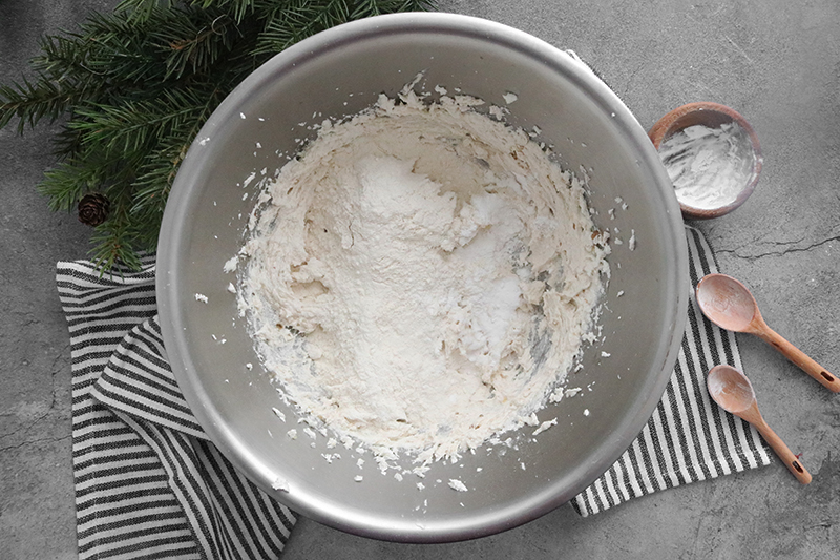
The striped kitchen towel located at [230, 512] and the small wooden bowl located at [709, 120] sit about 33.2 cm from each other.
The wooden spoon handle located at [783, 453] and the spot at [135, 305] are 36.0 cm apart.
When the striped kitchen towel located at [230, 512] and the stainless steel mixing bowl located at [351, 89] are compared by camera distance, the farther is the striped kitchen towel.
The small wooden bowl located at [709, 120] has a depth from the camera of 40.5 cm.
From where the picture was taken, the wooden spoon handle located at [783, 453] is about 41.2 cm away.
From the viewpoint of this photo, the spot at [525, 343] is 39.3 cm away.
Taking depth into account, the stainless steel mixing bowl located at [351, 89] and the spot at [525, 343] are 15.4 cm apart.
